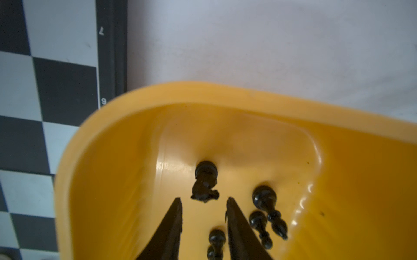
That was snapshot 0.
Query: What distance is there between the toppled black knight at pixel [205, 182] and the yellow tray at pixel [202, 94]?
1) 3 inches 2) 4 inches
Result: 1)
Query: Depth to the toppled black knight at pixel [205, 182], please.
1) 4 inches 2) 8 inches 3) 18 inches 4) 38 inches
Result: 1)
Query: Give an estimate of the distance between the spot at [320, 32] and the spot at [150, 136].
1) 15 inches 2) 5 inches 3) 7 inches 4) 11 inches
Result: 2)
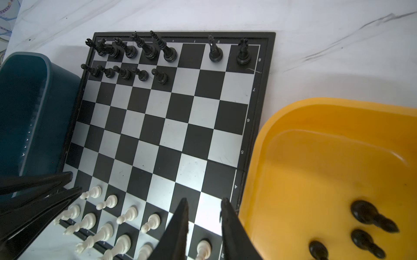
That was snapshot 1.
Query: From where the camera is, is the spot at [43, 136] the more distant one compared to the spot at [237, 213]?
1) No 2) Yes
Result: 2)
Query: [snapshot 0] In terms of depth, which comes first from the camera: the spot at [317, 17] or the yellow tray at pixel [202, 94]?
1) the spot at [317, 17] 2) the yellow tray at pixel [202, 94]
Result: 2)
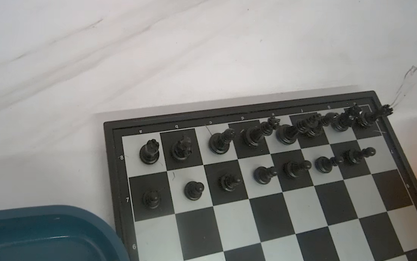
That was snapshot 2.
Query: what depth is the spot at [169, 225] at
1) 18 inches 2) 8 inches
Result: 2)
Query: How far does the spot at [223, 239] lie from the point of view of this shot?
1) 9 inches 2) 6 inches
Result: 1)
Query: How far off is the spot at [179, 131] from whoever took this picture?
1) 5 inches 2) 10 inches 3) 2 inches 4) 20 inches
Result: 2)
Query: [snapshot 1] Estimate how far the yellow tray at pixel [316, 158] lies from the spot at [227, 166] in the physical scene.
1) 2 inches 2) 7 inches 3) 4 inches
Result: 3)
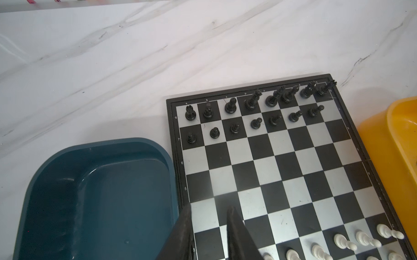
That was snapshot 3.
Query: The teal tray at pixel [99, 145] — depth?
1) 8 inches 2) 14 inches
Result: 1)
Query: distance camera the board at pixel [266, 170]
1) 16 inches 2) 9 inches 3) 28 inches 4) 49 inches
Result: 2)
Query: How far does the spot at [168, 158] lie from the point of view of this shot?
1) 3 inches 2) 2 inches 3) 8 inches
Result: 3)
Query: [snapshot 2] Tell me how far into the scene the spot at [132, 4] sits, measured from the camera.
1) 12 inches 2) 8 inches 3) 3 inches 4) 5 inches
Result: 1)
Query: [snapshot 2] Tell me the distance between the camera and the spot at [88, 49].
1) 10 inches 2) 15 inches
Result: 1)
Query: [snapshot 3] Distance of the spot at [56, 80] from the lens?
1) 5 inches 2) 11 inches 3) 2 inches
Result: 2)
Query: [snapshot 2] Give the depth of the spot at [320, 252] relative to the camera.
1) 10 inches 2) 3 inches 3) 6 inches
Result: 1)
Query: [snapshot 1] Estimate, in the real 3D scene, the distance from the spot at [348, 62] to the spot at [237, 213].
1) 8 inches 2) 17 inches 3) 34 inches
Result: 1)
